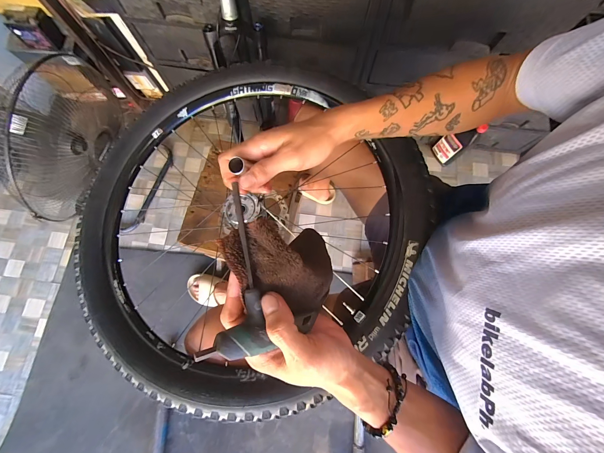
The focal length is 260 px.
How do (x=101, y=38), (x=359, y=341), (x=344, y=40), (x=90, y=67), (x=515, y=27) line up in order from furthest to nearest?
(x=90, y=67) → (x=101, y=38) → (x=344, y=40) → (x=515, y=27) → (x=359, y=341)

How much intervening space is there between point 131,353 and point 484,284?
0.54m

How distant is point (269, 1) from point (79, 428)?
1.48 metres

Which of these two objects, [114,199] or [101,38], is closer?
[114,199]

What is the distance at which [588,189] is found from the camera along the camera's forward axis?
19.8cm

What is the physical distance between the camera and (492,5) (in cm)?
46.7

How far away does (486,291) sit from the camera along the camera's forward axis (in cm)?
24.0

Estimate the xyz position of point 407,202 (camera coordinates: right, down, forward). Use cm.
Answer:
(18.2, -4.1, 44.6)

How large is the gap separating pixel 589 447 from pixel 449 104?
33.1 centimetres

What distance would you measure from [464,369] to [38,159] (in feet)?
3.78

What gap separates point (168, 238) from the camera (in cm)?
108.7

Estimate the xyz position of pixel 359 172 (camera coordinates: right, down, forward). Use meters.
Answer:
(0.116, -0.109, 0.522)

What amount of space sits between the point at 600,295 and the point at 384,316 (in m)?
0.27

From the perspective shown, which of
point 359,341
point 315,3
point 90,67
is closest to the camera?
point 359,341

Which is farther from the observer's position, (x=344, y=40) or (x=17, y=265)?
(x=17, y=265)

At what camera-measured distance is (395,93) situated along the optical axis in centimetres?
31.3

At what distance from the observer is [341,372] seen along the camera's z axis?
234mm

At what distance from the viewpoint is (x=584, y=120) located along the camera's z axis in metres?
0.23

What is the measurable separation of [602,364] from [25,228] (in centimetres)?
160.8

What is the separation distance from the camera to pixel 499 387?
0.21 m

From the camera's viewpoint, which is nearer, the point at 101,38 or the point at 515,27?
the point at 515,27

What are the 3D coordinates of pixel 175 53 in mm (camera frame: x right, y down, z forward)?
(-421, -579, 864)

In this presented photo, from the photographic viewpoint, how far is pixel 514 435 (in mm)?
194
